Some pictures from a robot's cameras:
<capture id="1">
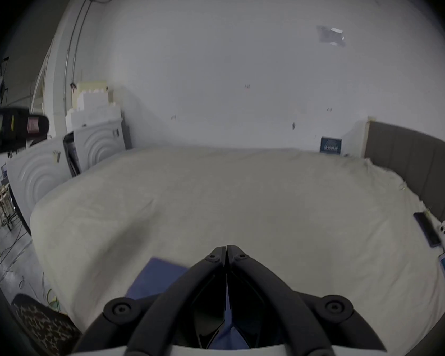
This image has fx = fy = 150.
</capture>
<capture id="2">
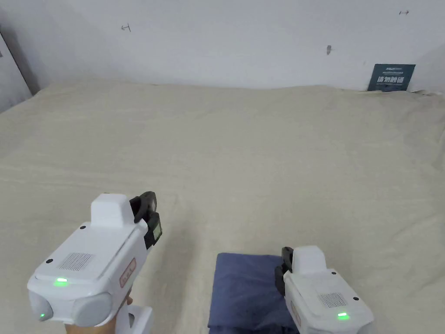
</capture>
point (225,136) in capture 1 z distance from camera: 114.7 cm
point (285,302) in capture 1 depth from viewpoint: 4.3 cm
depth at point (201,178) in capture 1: 57.4 cm
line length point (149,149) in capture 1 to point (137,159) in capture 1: 27.1 cm
